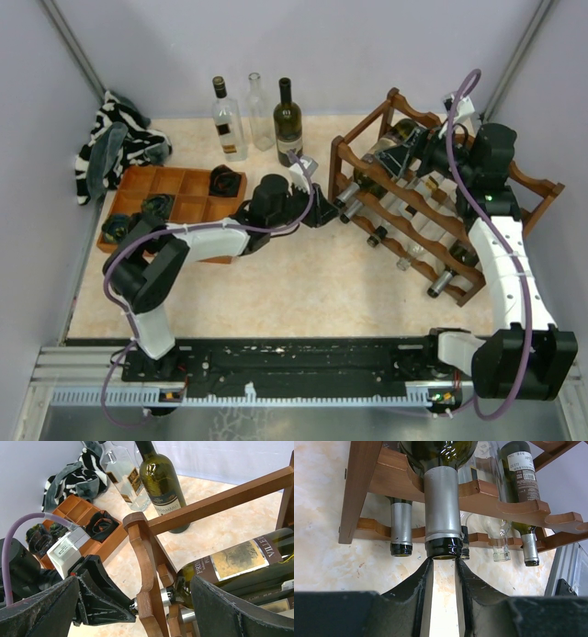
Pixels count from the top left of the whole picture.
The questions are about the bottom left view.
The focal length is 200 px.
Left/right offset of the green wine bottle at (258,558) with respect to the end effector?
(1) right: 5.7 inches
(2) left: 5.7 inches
1
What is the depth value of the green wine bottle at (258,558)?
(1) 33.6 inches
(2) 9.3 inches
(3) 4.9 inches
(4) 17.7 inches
2
